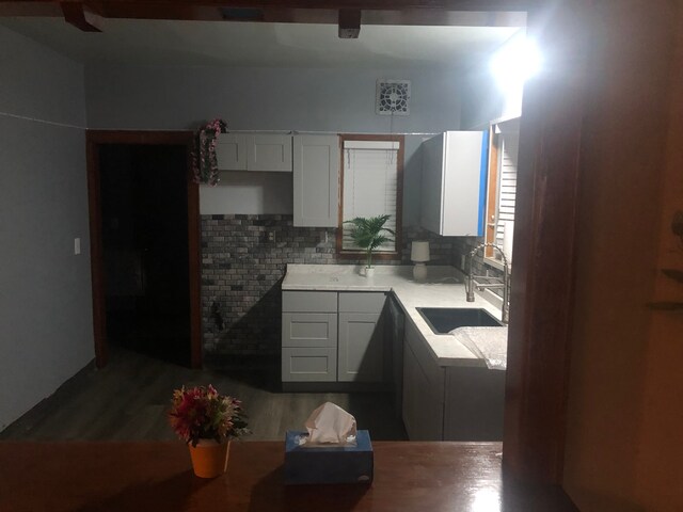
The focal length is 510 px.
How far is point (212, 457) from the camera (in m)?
1.13
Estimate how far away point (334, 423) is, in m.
1.16
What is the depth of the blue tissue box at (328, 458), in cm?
110.7
